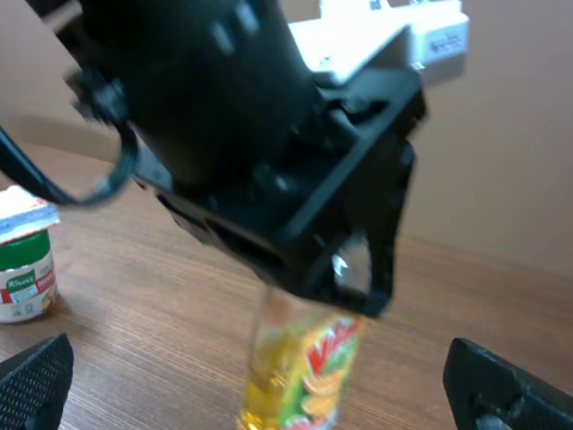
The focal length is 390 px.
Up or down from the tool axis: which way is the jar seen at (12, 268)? It's down.
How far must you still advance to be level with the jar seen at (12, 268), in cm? The jar seen at (12, 268) is 20.8 cm ahead.
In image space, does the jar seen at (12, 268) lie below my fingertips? No.
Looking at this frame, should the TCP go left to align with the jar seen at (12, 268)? yes
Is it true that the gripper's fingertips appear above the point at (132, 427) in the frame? Yes.
